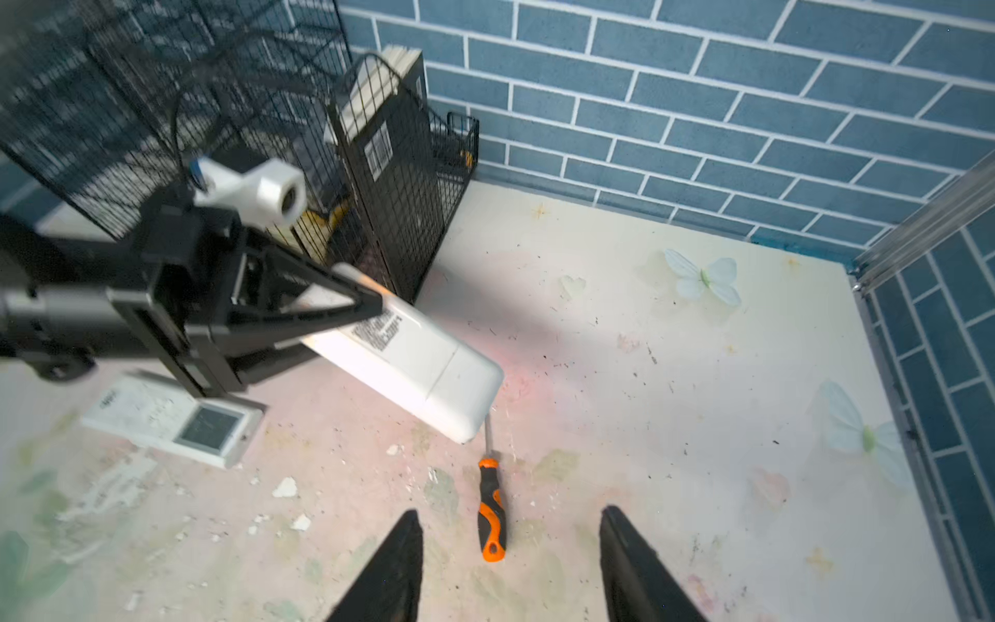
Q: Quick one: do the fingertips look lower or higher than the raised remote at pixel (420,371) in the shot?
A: lower
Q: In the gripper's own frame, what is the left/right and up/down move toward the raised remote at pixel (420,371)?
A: 1.8 in left and 1.0 in down
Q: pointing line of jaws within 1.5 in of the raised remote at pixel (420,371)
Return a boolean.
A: false
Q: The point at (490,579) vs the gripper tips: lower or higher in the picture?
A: lower
